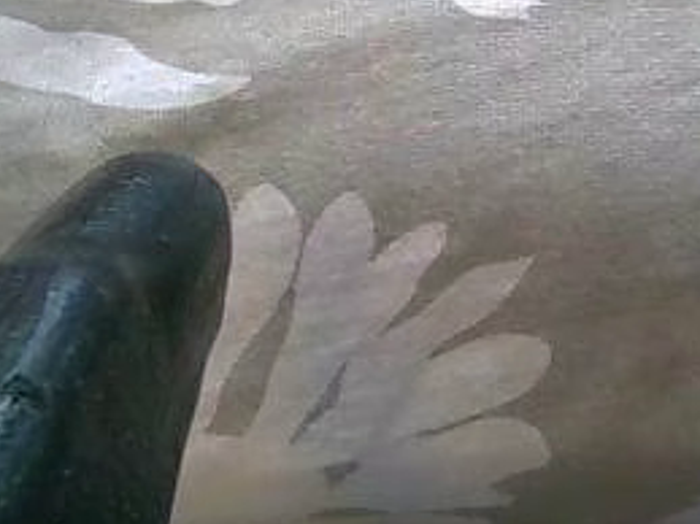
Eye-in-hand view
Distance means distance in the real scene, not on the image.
spatial distance point (468,244) to point (668,47): 4.4 cm.
spatial distance point (322,158) to point (525,131): 3.0 cm.
spatial distance point (363,4) to point (501,171): 3.3 cm.
point (501,171) depth: 16.1 cm.
point (668,47) camera depth: 16.4 cm.
point (525,131) camera depth: 16.1 cm.
sensor-to-point (322,158) distance: 16.1 cm.
